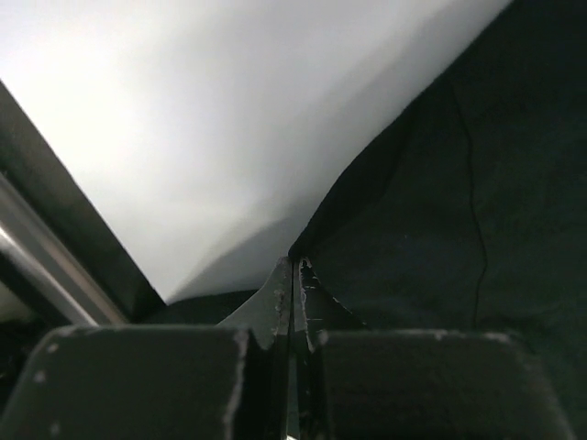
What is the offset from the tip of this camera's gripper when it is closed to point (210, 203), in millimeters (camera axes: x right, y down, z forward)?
(-37, -27, 12)

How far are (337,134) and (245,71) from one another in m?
0.04

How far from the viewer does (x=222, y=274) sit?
0.601ft

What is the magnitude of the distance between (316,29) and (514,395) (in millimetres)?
130

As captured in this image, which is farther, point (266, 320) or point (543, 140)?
point (543, 140)

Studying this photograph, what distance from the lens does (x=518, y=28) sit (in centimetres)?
13.4

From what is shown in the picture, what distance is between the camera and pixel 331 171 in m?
0.16

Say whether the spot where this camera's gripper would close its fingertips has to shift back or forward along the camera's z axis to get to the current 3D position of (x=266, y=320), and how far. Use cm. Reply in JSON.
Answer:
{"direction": "back", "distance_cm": 6.6}

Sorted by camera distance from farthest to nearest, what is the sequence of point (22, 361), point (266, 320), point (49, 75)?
1. point (22, 361)
2. point (49, 75)
3. point (266, 320)

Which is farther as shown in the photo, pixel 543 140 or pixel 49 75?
pixel 543 140

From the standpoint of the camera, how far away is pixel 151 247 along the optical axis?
17.1 centimetres

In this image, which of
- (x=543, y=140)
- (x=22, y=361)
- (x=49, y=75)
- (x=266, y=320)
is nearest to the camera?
(x=266, y=320)

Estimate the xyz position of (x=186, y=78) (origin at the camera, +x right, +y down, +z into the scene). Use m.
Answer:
(-0.041, -0.054, 0.133)

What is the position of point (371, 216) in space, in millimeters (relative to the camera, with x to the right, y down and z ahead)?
(36, -3, 172)

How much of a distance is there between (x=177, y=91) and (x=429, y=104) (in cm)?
10.1

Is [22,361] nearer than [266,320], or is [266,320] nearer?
[266,320]

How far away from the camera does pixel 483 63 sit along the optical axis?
0.460ft

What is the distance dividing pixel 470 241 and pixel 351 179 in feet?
0.23

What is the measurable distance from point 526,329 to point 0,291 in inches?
11.17

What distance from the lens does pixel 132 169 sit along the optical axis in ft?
0.49

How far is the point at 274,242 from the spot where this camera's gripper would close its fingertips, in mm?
29

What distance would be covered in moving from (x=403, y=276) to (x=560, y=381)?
0.15 meters

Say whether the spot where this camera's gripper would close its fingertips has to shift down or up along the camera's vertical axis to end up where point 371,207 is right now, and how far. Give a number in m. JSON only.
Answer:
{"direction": "up", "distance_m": 0.025}

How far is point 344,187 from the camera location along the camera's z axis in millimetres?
163

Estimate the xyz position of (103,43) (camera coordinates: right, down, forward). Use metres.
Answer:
(-0.068, -0.063, 0.125)

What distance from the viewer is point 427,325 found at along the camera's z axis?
200 mm

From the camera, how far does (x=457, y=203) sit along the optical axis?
17.0cm
